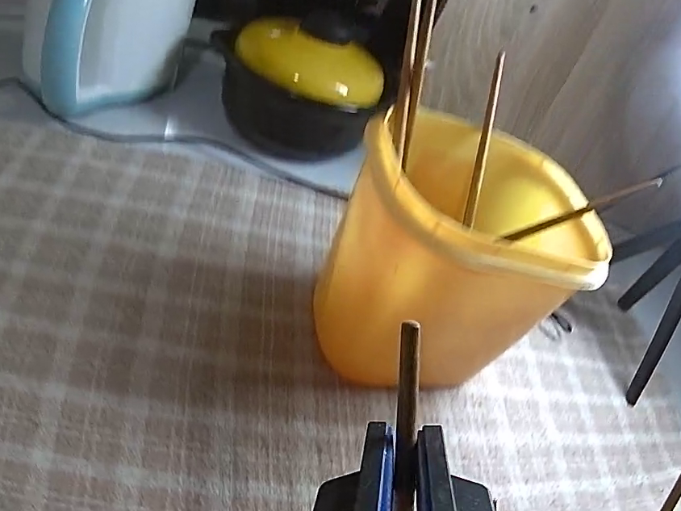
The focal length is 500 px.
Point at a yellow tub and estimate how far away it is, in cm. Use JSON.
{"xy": [400, 260], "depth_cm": 23.0}
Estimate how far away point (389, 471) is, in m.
0.103
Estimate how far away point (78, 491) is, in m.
0.195
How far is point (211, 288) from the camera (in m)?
0.307
